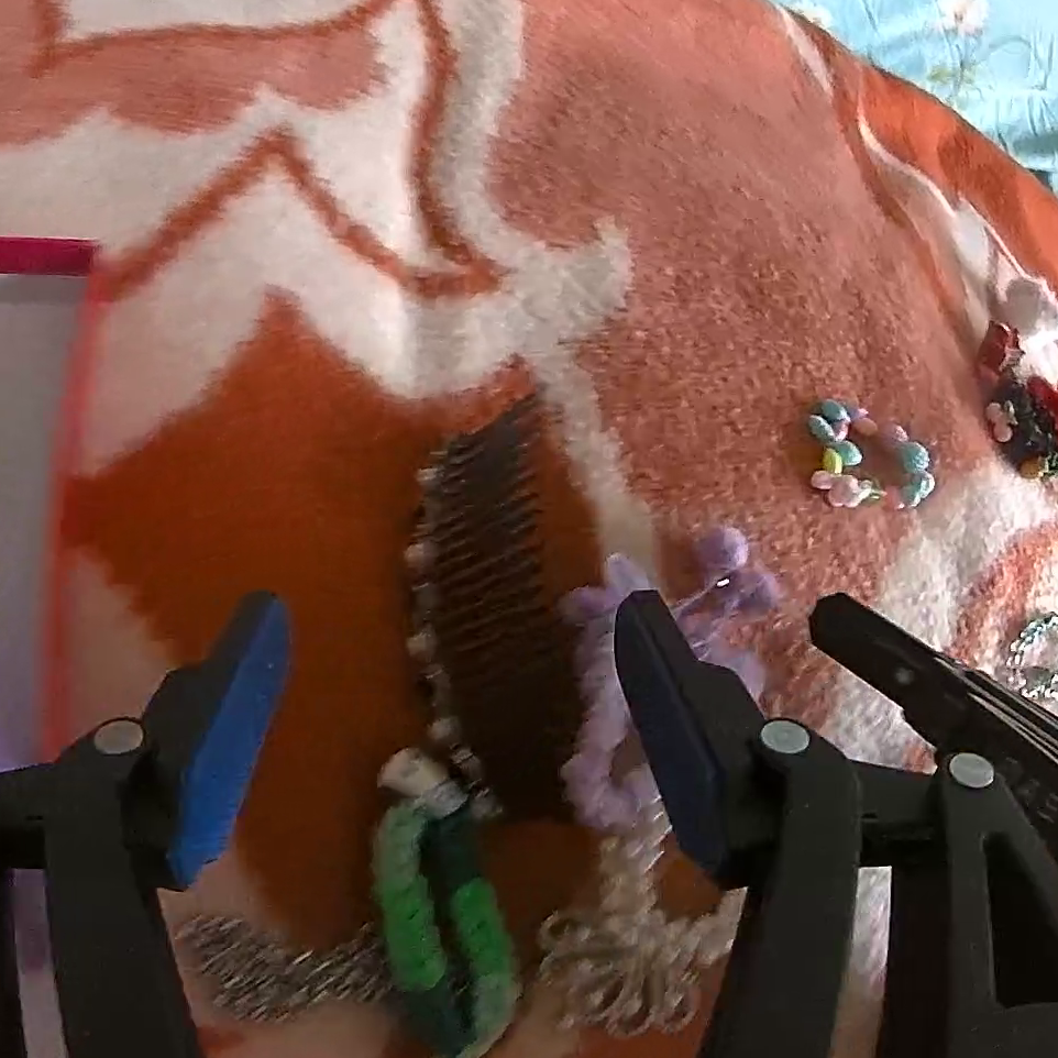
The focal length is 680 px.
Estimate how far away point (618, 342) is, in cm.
25.6
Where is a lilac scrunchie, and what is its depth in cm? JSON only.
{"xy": [610, 763], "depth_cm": 14.1}
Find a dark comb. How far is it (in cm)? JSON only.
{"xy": [500, 587], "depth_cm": 18.7}
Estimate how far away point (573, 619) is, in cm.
18.3
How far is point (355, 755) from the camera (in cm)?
16.5
